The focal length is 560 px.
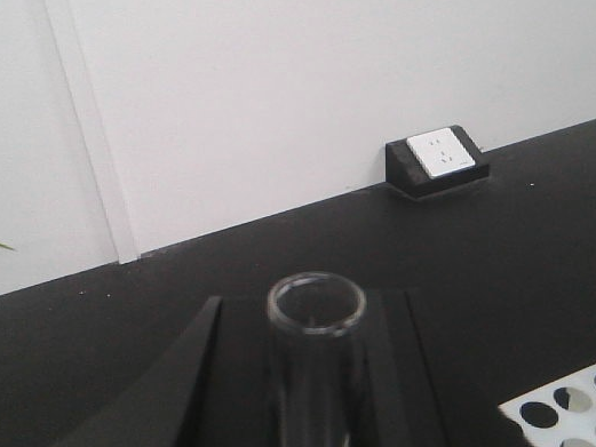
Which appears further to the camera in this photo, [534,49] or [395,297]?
[534,49]

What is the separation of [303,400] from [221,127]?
725mm

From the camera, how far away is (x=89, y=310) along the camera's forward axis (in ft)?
2.293

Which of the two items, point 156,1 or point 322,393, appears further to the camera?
point 156,1

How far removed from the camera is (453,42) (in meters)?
0.897

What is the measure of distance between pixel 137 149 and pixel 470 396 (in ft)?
2.374

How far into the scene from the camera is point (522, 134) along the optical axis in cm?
103.6

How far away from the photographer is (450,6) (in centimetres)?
86.9

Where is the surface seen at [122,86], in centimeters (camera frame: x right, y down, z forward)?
(-22.2, -17.5, 71.8)

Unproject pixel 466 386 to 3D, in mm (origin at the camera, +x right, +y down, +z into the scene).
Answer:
(25, 25, 87)

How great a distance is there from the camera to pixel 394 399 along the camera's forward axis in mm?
85

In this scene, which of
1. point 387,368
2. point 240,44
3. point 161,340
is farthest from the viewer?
point 240,44

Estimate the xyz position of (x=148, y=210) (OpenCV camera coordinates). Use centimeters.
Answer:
(-20.9, -1.8, 79.6)

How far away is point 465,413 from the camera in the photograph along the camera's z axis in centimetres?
8.1

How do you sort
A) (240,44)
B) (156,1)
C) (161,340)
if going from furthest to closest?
(240,44), (156,1), (161,340)

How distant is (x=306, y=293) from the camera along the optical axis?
0.100m

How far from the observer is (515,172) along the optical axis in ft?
3.021

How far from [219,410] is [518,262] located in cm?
66.8

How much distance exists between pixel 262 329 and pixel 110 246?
0.732 metres

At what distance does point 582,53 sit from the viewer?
40.13 inches

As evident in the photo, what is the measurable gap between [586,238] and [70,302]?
0.657 meters

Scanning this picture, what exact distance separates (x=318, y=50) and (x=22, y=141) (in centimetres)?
41.1

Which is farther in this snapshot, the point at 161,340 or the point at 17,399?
the point at 161,340
